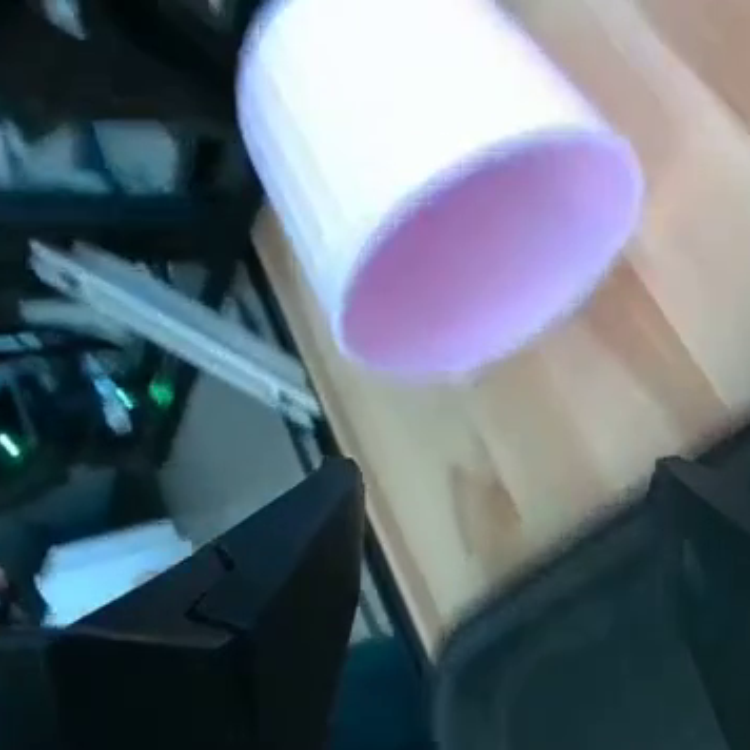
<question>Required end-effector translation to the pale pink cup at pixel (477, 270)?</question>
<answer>left 0.6 cm, up 1.6 cm and forward 9.8 cm</answer>
